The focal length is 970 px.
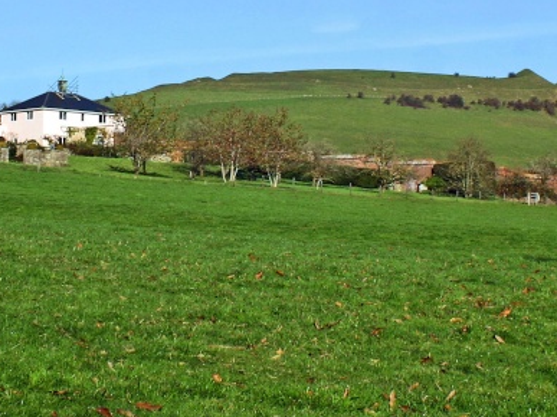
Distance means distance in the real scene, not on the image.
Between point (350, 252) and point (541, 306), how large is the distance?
35.2 feet

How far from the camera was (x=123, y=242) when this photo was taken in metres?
25.5

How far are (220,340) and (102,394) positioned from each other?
11.1ft

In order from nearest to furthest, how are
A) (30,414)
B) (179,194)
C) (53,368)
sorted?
(30,414) → (53,368) → (179,194)

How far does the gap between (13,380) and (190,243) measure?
16.5 m

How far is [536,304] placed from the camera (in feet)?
58.0

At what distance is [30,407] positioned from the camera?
30.5ft

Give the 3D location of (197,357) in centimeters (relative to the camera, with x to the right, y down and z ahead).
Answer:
(-99, 179, 1203)

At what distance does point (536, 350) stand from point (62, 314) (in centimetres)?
660

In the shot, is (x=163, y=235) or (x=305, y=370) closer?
(x=305, y=370)

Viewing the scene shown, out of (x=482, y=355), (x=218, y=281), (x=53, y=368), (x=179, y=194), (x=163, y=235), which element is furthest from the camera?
(x=179, y=194)

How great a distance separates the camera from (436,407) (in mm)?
10611

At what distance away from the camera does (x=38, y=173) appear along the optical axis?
66.0m

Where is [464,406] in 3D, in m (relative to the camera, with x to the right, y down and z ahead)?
(1.97, 2.09, 10.76)

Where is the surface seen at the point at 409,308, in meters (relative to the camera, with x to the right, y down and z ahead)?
(2.18, 1.65, 16.66)

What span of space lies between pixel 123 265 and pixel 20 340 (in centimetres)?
817

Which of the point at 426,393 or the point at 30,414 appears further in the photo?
the point at 426,393

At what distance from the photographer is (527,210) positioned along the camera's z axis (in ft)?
243

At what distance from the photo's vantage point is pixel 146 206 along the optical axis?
46909mm

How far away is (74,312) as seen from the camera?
1413 centimetres

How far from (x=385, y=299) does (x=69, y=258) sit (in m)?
7.09

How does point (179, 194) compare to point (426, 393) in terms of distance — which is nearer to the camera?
point (426, 393)

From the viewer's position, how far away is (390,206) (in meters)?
66.8
